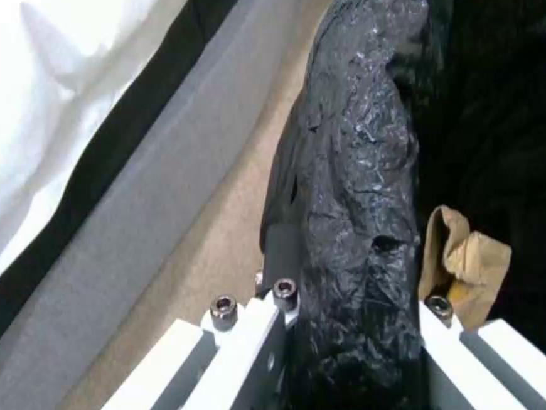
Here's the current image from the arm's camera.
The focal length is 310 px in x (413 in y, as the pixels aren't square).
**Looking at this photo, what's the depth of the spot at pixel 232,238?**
Around 585mm

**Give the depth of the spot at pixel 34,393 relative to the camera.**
Around 439mm

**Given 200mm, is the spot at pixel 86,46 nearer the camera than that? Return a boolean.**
False

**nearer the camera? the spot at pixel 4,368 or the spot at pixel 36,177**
The spot at pixel 36,177

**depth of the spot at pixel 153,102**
Around 464mm

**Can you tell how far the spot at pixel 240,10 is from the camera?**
Around 594mm

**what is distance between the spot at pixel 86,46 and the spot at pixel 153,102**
Around 169mm

